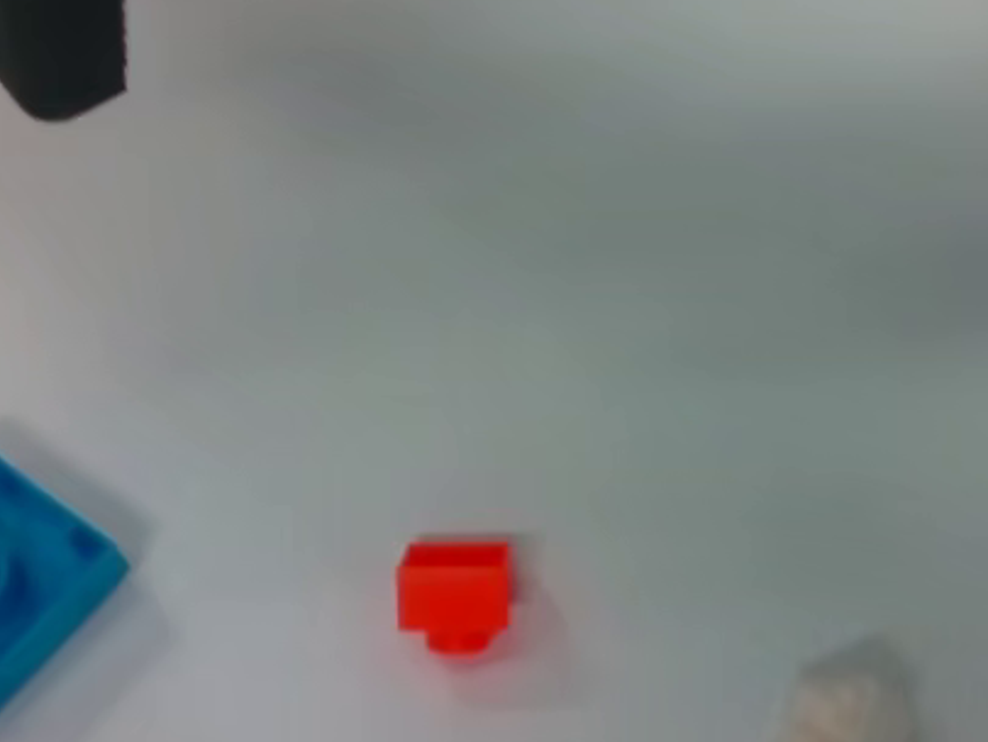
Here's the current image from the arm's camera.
The width of the small red block at (452, 582) is 16 mm.
From the look of it, the small red block at (452, 582) is 206 mm from the camera.
